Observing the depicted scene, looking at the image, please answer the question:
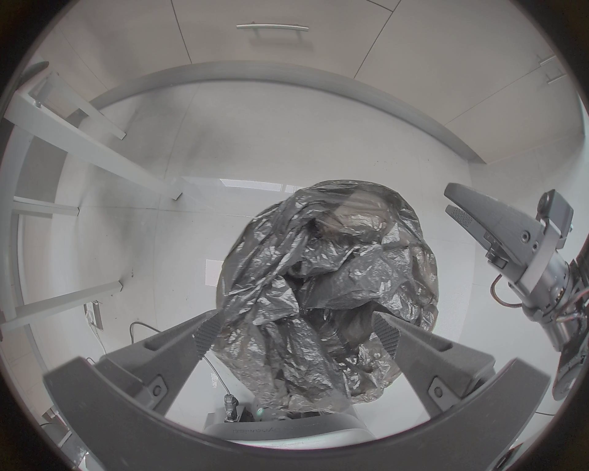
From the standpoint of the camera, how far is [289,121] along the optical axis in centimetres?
39.0

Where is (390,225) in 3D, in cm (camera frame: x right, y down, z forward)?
(9.3, -1.0, 14.0)

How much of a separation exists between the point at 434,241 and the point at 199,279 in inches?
29.95

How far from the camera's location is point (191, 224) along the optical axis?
13.60 inches

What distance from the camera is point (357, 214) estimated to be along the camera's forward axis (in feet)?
0.437

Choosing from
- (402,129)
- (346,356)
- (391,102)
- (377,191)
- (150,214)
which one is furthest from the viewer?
(402,129)

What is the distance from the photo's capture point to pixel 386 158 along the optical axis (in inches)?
17.03

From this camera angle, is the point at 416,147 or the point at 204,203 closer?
the point at 204,203

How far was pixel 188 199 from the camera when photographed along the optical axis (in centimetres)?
34.6

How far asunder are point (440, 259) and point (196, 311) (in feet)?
2.712

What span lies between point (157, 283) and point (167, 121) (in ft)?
1.571

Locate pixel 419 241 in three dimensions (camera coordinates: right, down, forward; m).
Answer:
(0.137, 0.007, 0.147)

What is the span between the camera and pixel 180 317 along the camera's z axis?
0.328m

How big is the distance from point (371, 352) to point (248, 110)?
609 mm

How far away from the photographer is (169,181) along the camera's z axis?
33.8 centimetres

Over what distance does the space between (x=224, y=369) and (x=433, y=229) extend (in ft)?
2.673

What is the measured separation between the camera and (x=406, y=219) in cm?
15.0

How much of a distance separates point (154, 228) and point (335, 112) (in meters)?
0.621

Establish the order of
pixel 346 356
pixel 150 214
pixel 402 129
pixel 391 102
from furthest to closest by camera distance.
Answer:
pixel 402 129, pixel 391 102, pixel 150 214, pixel 346 356

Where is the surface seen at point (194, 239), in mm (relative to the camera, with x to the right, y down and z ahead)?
(-244, 11, 345)

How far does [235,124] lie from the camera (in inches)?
14.51
